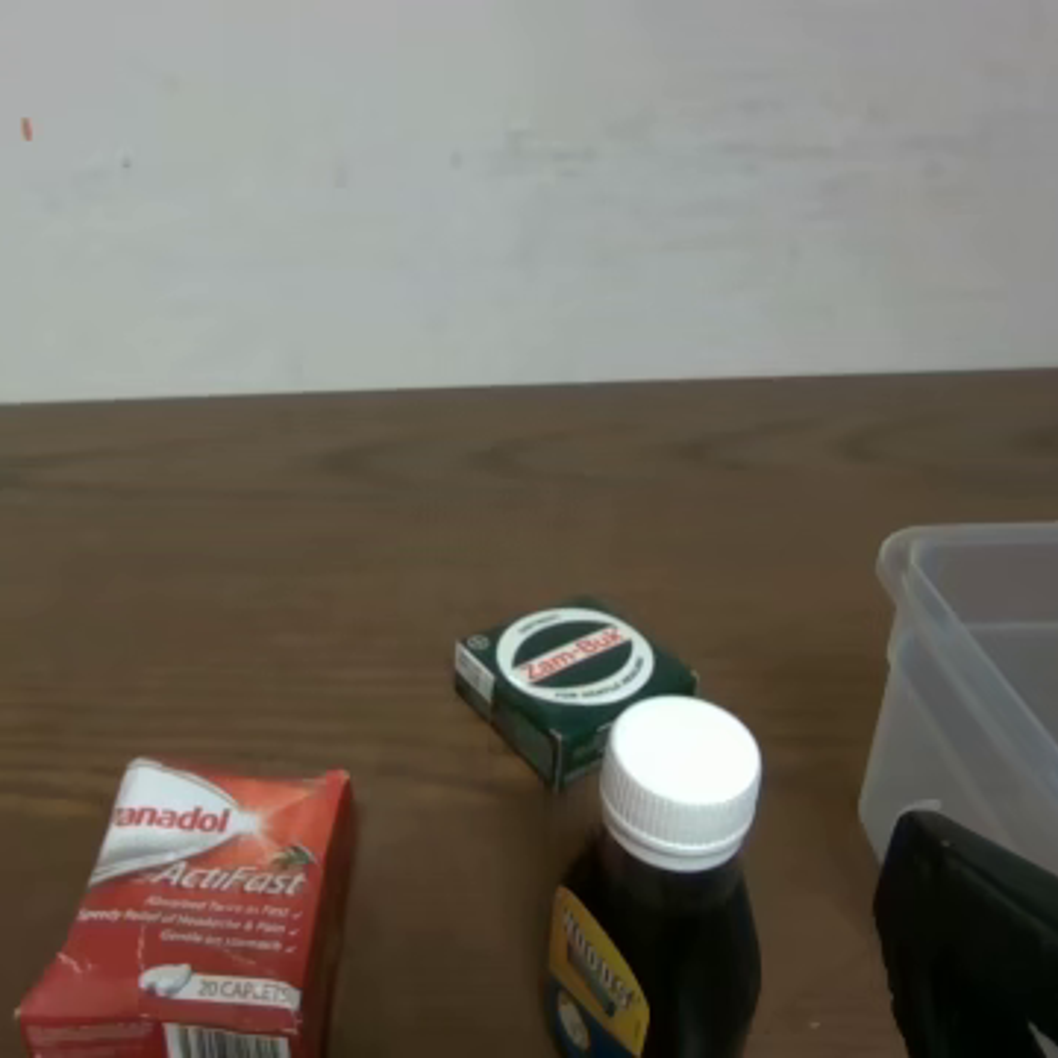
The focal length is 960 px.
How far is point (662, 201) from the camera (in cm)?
56.3
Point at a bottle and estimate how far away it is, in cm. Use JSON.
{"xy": [653, 959], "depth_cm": 19.8}
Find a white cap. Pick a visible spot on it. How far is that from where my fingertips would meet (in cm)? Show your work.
Where the fingertips would meet: at (394, 868), depth ≈ 9.5 cm
White cap: at (680, 777), depth ≈ 18.1 cm
Ahead = object depth − fingertip depth = 18.1 − 9.5 = 8.6 cm
Right of the fingertips ≈ 5.3 cm
Down from the fingertips ≈ 1.3 cm
Distance = √(ahead² + right² + down²) = √(8.6² + 5.3² + 1.3²) = 10.2 cm
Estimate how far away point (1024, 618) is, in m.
0.268
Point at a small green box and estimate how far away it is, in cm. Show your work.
Position in the image: (556, 671)
Edge pixels: (495, 727), (632, 626)
Size in pixels = √((632 − 495)² + (727 − 626)²) = 170 px
Actual size ≈ 6.3 cm
Depth = focal length × actual size ÷ size in pixels = 960 × 6.3 ÷ 170 = 35.6 cm
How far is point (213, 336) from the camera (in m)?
0.615
